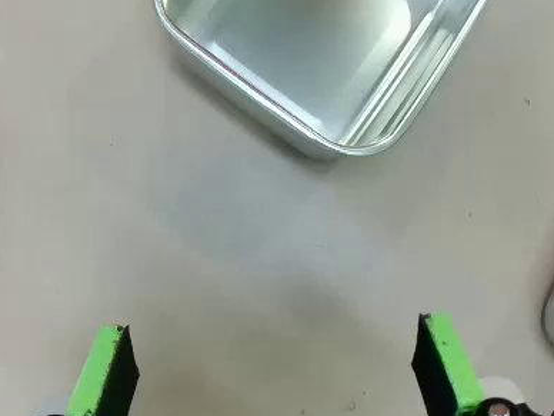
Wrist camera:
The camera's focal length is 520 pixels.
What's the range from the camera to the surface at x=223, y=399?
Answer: 24.4 centimetres.
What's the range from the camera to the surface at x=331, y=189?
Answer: 26.4 centimetres.
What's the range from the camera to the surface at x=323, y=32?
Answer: 27.2 centimetres.
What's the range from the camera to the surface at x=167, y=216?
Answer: 24.8 centimetres.
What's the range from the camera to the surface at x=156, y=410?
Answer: 23.7 centimetres.
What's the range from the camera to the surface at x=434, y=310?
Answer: 26.9 centimetres.
